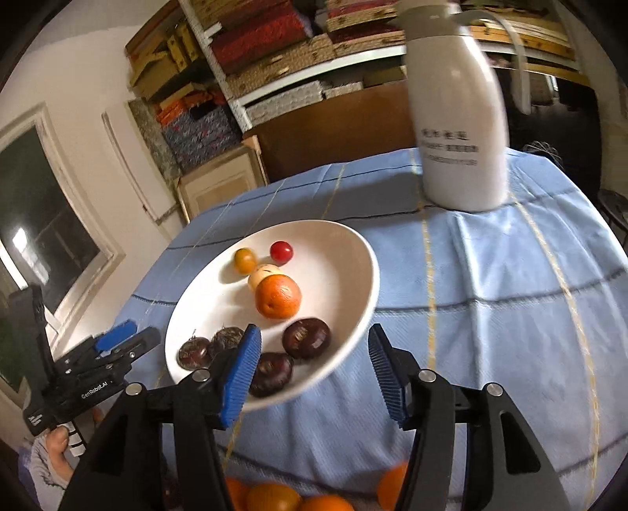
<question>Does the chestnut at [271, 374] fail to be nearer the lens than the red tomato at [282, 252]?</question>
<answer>No</answer>
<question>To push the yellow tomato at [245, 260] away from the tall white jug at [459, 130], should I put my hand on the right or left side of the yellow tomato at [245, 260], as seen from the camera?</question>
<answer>Right</answer>
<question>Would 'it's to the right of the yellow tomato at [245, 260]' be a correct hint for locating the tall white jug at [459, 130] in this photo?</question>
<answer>Yes</answer>
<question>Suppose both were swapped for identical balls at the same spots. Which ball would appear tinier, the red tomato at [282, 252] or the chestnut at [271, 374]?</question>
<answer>The red tomato</answer>
